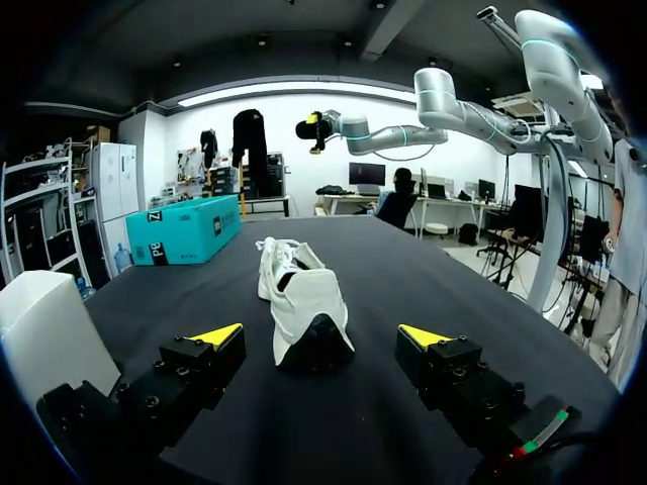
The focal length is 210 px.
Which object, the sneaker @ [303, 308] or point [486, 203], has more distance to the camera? Point [486, 203].
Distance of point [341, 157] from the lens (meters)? 3.17 m.
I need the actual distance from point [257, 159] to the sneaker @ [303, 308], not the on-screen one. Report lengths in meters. 2.35 m.
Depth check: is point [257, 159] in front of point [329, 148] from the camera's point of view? Yes.
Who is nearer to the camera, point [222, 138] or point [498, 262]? Point [498, 262].
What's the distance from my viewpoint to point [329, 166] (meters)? 3.20 m.
